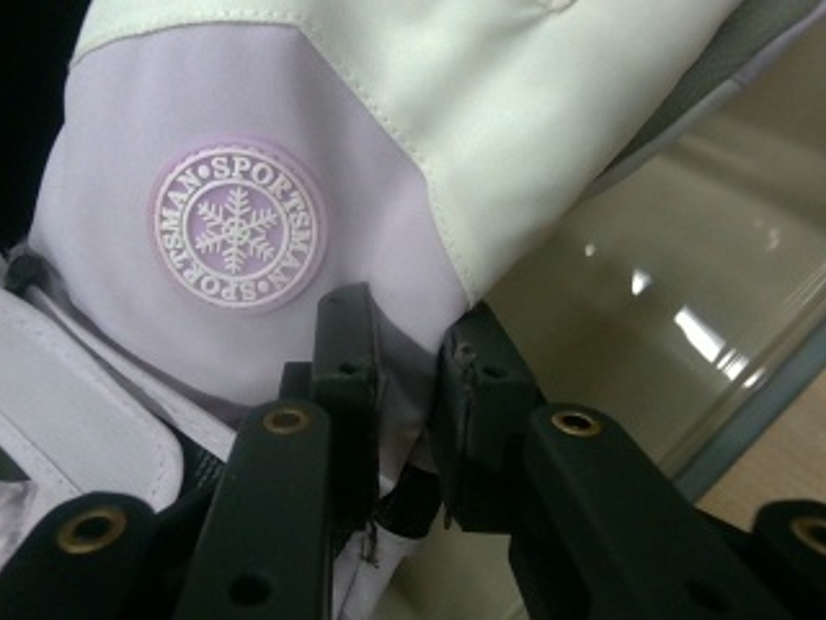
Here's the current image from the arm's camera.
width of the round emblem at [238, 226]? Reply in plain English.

The round emblem at [238, 226] measures 0.028 metres across.

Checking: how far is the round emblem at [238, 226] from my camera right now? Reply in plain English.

The z-distance from the camera to the round emblem at [238, 226] is 0.094 metres.

